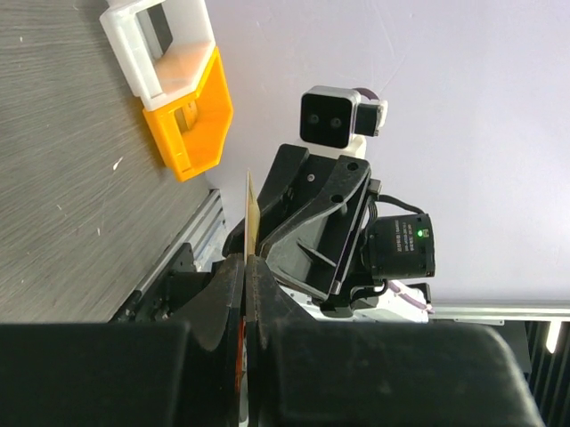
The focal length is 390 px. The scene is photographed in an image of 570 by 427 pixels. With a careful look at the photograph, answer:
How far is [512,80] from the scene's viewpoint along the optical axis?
669mm

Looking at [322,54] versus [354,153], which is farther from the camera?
[322,54]

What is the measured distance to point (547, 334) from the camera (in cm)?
323.7

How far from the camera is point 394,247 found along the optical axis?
0.331 metres

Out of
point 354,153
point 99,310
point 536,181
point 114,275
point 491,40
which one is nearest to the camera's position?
point 354,153

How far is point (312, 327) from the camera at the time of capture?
0.034m

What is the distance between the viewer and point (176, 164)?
1.745 ft

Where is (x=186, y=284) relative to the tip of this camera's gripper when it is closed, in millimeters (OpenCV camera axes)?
(-120, 80, 375)

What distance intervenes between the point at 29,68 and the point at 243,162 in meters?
0.484

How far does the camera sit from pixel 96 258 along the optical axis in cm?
39.6

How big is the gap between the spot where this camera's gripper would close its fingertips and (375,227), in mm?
215

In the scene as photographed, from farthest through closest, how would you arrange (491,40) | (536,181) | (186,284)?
(536,181) > (491,40) > (186,284)

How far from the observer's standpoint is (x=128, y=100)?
0.474 metres

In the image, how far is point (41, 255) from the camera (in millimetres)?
319

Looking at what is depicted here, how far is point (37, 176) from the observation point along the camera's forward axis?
0.318 meters

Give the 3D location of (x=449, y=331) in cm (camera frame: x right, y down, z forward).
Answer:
(1.4, 1.0, 3.5)

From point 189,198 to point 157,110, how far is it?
0.210m

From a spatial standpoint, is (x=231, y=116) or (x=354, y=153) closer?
(x=354, y=153)

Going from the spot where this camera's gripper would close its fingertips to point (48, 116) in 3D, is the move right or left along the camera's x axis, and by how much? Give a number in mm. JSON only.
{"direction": "left", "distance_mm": 201}

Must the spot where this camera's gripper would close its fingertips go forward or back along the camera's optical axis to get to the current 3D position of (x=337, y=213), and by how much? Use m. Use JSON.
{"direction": "forward", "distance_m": 0.119}

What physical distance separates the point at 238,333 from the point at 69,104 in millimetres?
376

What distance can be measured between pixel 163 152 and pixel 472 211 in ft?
1.956

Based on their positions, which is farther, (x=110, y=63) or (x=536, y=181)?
(x=536, y=181)

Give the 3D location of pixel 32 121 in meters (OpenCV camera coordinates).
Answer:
(-0.220, -0.081, 0.315)

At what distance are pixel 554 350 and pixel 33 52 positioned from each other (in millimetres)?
3885

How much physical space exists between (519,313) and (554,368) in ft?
9.827

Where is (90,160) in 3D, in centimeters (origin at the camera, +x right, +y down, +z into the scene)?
(-20.7, -5.6, 39.1)
